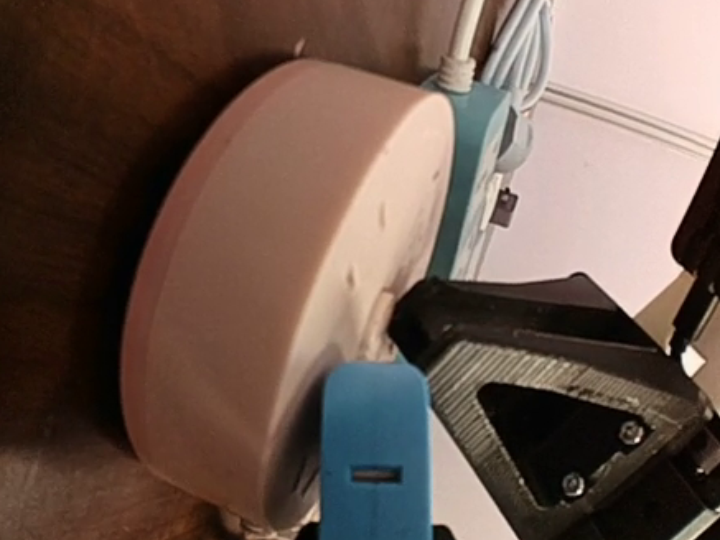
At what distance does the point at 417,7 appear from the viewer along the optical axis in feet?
0.536

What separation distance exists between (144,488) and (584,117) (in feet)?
3.111

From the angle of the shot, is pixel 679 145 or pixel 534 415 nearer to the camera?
pixel 534 415

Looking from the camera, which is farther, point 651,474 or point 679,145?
point 679,145

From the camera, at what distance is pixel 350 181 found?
0.251ft

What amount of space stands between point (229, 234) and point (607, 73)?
85.7 centimetres

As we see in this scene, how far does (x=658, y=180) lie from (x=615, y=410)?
0.856 metres

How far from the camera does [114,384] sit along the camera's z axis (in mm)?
89

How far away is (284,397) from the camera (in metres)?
0.075

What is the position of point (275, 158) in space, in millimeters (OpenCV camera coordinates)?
(-12, -16, 77)

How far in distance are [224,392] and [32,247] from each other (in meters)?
0.032

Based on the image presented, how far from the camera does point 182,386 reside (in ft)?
0.245

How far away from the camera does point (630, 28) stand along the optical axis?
2.101 feet

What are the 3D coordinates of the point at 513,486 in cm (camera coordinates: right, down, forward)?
(4.0, 5.6, 13.3)

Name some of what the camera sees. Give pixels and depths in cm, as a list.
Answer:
- blue plug [371, 483]: 7.4 cm
- round pale pink socket [274, 297]: 7.2 cm

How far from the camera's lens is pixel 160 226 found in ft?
0.245

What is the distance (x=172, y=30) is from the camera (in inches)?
2.82
